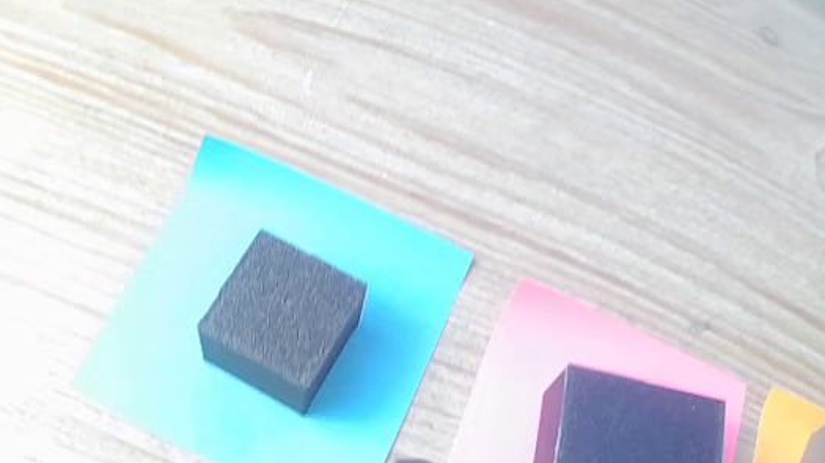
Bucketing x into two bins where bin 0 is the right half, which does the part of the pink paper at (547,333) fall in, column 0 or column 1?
Column 0
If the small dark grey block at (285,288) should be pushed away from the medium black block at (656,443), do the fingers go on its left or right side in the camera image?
Right
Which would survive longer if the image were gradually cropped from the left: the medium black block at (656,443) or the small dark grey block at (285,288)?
The medium black block
